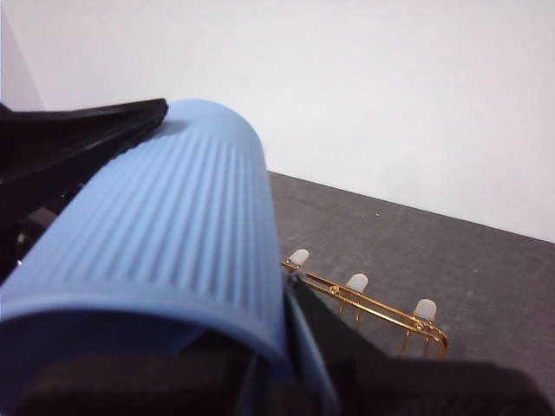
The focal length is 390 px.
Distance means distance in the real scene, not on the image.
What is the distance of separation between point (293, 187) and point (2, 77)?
3.155 feet

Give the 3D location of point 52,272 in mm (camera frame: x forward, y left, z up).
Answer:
(82, 49, -14)

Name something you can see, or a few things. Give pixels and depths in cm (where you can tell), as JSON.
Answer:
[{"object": "ribbed blue cup", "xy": [174, 217], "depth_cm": 9.8}, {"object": "cup rack", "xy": [364, 299]}]

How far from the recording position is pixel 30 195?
126mm

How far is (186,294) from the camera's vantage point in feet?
0.263

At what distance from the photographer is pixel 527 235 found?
28.19 inches

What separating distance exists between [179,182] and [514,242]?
2.433 ft

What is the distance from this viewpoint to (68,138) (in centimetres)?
14.0

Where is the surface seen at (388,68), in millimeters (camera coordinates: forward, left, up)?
(681, -180, 241)

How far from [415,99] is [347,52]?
147 millimetres

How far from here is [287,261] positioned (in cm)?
48.4

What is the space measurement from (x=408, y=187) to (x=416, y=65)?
9.45 inches

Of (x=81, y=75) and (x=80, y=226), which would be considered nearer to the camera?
(x=80, y=226)

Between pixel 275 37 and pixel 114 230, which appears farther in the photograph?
pixel 275 37

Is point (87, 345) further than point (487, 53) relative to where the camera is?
No

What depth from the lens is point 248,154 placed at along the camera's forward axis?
0.476 feet

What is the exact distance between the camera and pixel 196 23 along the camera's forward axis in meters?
0.817

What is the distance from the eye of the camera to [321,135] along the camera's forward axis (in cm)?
82.5
